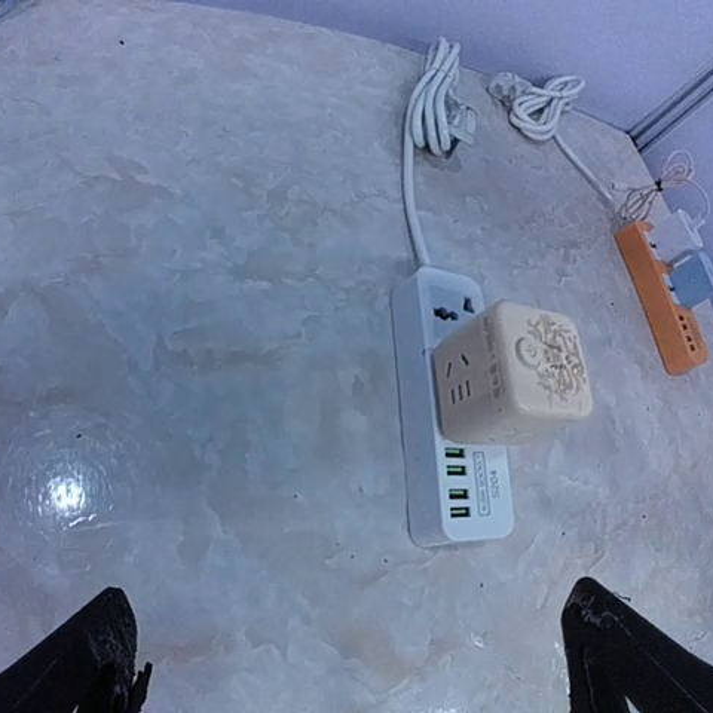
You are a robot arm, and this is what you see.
Give the horizontal offset in the image from the fingertips to the power strip. (Unit: centimetres) Roughly is fine. Reply in plain English. To be in line with the power strip, the fingertips should slide 6 centimeters to the right.
Ignoring left-right and up-down, how far ahead of the fingers along the gripper's axis is the power strip? (Unit: centimetres) Roughly is fine. Reply in plain English. In the gripper's forward direction, the gap from the tips to the power strip measures 14 centimeters.
